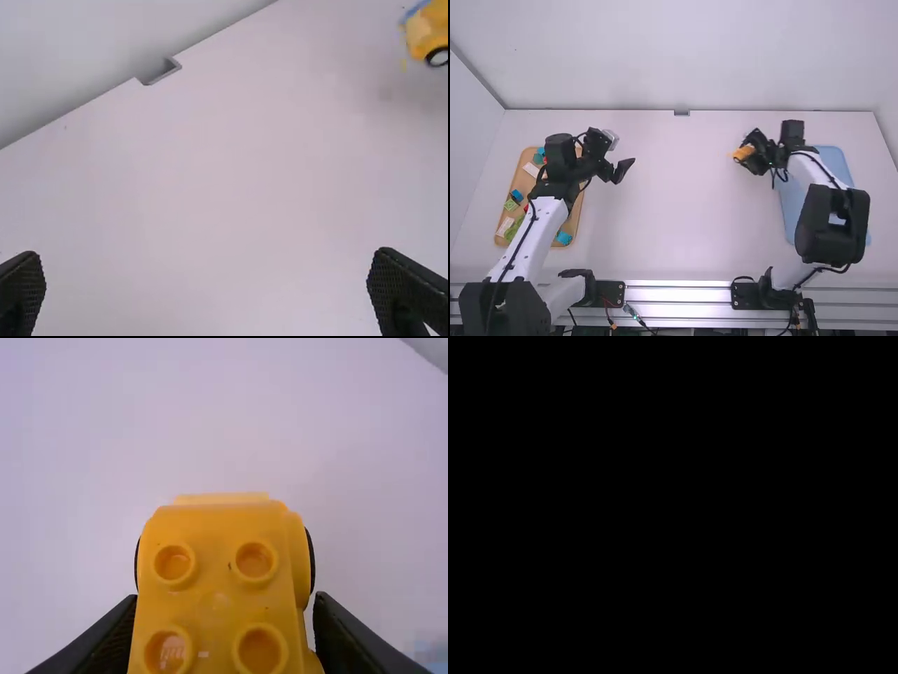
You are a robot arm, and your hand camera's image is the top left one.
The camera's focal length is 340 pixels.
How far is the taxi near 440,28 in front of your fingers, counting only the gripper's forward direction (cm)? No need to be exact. 28 cm.
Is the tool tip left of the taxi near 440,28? Yes.
